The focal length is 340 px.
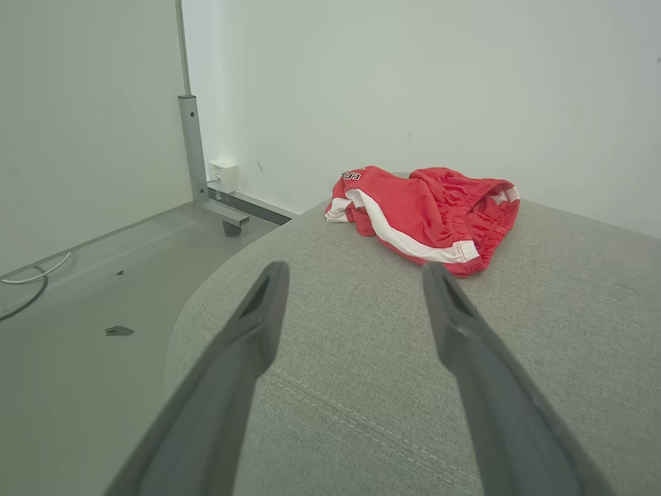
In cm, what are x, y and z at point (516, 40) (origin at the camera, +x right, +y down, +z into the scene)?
(34.4, -38.5, 59.9)

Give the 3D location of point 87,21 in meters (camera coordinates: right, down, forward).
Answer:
(-0.494, -0.460, 0.681)

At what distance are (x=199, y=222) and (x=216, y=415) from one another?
1.15 m

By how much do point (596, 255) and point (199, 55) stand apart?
98.0cm

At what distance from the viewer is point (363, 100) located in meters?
0.79

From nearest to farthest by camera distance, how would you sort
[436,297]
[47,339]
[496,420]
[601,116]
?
1. [496,420]
2. [436,297]
3. [601,116]
4. [47,339]

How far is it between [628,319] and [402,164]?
600mm

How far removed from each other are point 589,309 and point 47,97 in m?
0.96

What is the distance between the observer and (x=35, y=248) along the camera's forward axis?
74.0 centimetres

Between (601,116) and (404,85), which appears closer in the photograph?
(601,116)

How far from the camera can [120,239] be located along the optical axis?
3.280ft

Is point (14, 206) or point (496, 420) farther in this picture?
point (14, 206)

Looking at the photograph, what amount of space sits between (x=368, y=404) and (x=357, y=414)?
0.01 m

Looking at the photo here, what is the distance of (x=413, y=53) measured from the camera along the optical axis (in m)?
0.70

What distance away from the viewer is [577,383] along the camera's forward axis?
0.743 feet

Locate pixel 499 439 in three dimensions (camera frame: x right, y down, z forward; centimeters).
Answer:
(3.1, 3.5, 5.7)

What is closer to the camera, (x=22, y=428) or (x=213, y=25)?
(x=22, y=428)

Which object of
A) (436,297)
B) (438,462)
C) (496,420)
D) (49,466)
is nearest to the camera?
(496,420)

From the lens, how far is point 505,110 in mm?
649

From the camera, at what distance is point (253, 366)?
7.8 centimetres

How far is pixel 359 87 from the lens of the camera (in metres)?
0.78

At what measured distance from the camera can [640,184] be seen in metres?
0.58

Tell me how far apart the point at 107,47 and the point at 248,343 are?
0.91 m
